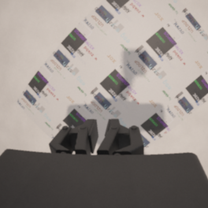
In camera coordinates, pixel (97,71) has a depth of 25.1 cm.
In camera coordinates, pixel (61,3) has a depth of 22.7 cm.
The camera is separated from pixel (115,72) by 24.7 cm.
